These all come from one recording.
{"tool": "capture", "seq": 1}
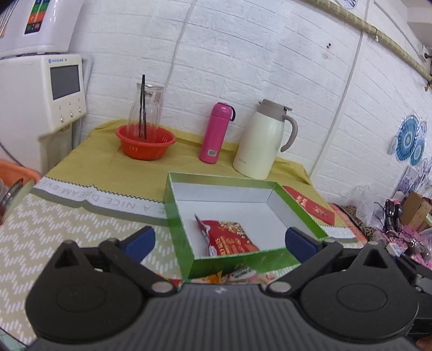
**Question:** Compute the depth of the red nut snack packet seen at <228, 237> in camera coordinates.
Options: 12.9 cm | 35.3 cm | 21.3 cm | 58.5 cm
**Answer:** 35.3 cm

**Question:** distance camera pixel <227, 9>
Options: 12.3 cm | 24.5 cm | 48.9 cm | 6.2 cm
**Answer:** 48.9 cm

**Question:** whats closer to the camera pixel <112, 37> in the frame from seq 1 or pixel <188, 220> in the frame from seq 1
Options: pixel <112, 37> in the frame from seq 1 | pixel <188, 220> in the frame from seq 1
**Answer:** pixel <188, 220> in the frame from seq 1

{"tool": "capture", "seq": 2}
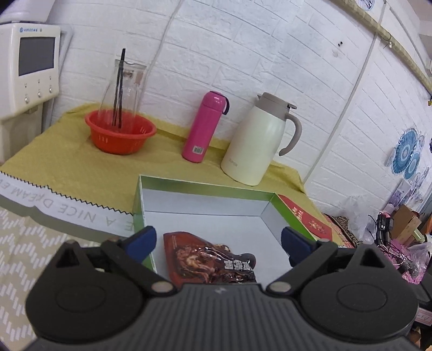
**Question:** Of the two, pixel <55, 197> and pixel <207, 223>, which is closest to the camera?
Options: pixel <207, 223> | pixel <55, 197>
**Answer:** pixel <55, 197>

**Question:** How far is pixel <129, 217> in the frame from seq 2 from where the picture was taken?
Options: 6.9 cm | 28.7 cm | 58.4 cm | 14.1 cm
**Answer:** 28.7 cm

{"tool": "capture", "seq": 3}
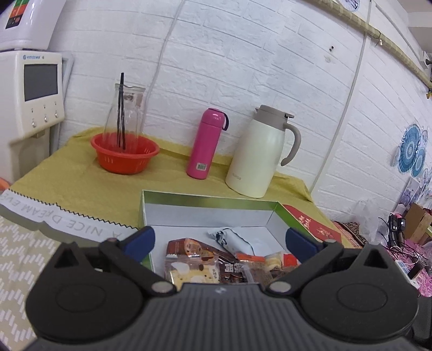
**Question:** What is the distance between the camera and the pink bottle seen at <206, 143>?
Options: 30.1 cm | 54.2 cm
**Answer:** 54.2 cm

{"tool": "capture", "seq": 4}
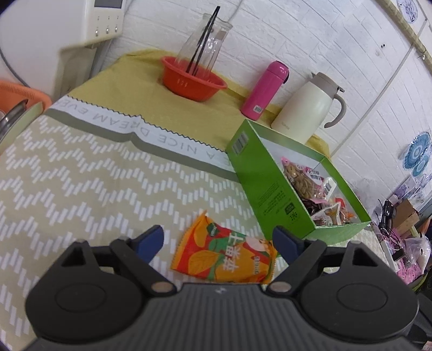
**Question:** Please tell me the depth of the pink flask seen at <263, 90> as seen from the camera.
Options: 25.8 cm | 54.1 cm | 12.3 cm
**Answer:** 54.1 cm

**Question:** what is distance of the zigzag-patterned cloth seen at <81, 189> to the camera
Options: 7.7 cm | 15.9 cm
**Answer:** 15.9 cm

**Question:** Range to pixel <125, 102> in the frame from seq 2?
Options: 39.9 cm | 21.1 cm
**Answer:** 39.9 cm

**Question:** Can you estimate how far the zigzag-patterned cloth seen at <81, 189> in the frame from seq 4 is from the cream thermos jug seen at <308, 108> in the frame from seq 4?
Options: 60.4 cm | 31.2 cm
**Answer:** 60.4 cm

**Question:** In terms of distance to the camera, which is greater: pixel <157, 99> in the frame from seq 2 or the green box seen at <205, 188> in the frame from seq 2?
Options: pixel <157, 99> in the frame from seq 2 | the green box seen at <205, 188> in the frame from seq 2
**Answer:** pixel <157, 99> in the frame from seq 2

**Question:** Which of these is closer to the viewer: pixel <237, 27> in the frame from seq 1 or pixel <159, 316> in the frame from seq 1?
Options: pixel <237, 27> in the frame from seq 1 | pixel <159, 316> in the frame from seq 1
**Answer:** pixel <159, 316> in the frame from seq 1

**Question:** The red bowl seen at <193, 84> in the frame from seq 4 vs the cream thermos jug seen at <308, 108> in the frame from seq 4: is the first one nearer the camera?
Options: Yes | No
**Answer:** Yes

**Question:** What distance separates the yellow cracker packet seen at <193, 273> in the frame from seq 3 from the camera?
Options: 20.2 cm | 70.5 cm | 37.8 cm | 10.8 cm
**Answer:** 20.2 cm

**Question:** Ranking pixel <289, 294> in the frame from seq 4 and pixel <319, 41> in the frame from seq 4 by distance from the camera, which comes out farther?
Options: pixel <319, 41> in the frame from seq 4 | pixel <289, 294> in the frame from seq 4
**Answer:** pixel <319, 41> in the frame from seq 4

